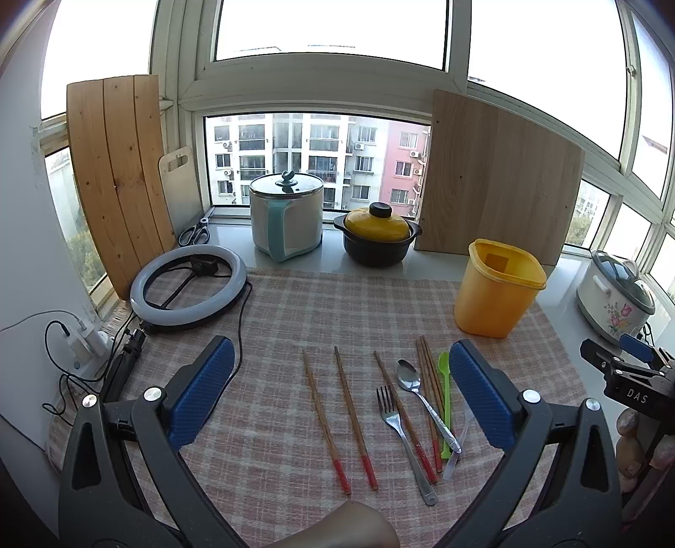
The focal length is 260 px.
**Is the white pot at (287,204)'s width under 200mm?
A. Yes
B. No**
A. Yes

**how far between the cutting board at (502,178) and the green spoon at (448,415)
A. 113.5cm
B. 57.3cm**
B. 57.3cm

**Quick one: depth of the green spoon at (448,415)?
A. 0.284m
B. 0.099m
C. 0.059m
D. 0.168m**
A. 0.284m

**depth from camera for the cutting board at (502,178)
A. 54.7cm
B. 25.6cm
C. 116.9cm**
A. 54.7cm

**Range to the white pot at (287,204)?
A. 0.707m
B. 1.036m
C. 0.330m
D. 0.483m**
D. 0.483m

